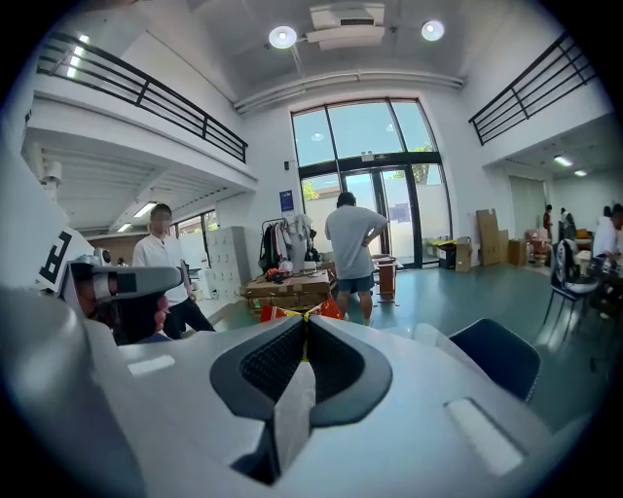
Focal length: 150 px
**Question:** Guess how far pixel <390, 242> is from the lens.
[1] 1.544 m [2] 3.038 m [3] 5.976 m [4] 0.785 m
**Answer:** [2]

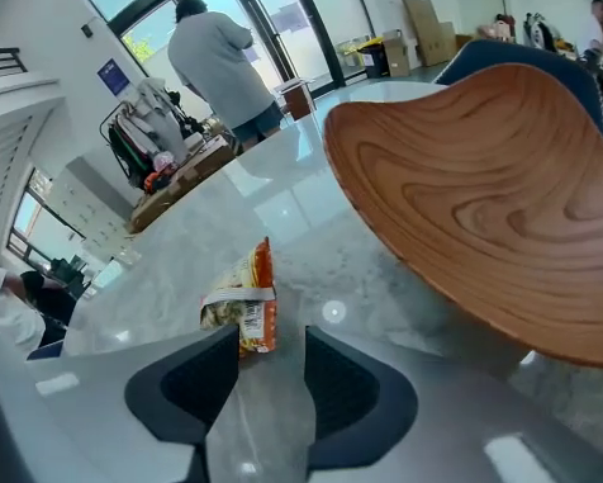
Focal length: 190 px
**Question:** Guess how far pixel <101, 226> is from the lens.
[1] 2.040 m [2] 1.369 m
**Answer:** [1]

